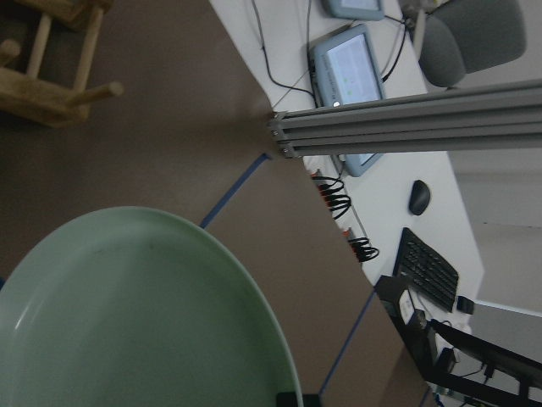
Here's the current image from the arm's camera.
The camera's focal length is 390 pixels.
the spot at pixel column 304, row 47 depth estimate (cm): 70.7
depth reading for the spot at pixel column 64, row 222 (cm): 38.4
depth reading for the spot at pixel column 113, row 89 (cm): 30.2
